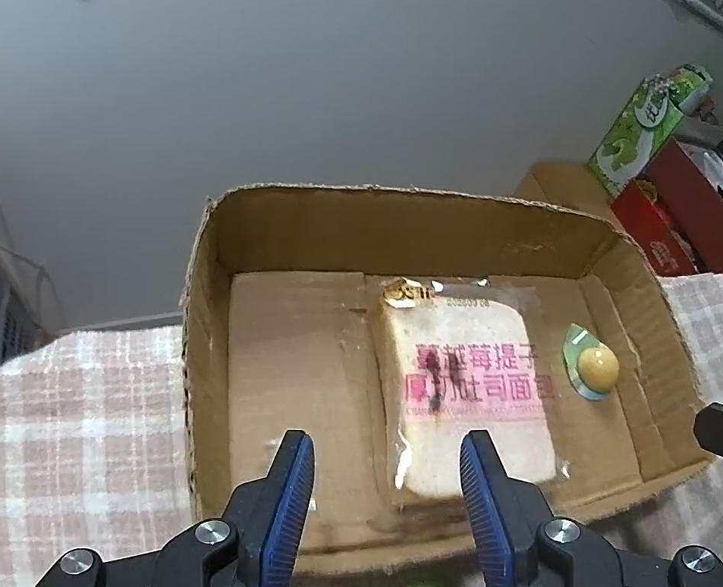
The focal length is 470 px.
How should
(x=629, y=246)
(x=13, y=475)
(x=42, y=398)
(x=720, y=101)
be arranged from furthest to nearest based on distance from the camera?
1. (x=720, y=101)
2. (x=629, y=246)
3. (x=42, y=398)
4. (x=13, y=475)

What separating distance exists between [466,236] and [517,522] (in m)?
0.210

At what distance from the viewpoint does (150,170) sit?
62.3cm

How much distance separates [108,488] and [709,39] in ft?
3.482

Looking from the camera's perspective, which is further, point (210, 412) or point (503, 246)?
point (503, 246)

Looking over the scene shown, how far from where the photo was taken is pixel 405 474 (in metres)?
0.187

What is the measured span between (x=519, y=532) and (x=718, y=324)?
40.4 cm

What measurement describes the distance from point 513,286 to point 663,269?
603 millimetres

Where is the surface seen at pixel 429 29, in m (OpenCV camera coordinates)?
(0.086, -0.356, 0.552)

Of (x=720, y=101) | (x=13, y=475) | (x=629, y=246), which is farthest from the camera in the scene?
(x=720, y=101)

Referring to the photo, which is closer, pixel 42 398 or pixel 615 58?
pixel 42 398

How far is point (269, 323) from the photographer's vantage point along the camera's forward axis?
24.8 centimetres

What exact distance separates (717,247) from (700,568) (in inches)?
31.39

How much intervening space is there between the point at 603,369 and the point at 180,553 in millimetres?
258

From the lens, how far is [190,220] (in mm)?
733

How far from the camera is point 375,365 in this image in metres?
0.247

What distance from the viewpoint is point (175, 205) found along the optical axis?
696mm

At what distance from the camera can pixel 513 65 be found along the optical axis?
631 mm

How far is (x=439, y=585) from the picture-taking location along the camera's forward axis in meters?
0.192

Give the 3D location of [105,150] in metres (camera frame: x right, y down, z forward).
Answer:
(-0.360, -0.204, 0.564)

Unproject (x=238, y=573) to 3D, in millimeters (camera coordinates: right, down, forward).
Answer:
(-23, 49, 70)

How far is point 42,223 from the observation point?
620 mm

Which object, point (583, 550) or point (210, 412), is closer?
point (583, 550)
